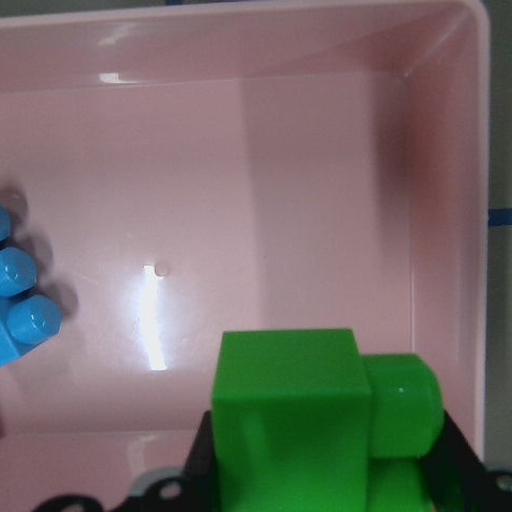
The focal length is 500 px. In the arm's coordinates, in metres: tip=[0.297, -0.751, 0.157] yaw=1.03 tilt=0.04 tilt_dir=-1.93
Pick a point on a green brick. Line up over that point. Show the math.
Green brick: at (297, 410)
Spot straight below the gripper: (323, 434)
Gap right in the picture ≈ -0.007 m
Gap up in the picture ≈ 0.027 m
Picture right, in the arm's axes = (cos(yaw), sin(yaw)) = (cos(1.03), sin(1.03)) = (0.515, 0.857)
Picture up, in the arm's axes = (-sin(yaw), cos(yaw)) = (-0.857, 0.515)
Move = gap right · picture right + gap up · picture up = -0.007 · (0.515, 0.857) + 0.027 · (-0.857, 0.515) = (-0.027, 0.008) m
Target = tip + move = (0.297, -0.751) + (-0.027, 0.008) = (0.270, -0.743) m
Length of the move = √((-0.027)² + 0.008²) = 0.028 m
Lined up to begin with (within 0.02 m)? 0.028 ≥ 0.02, so no
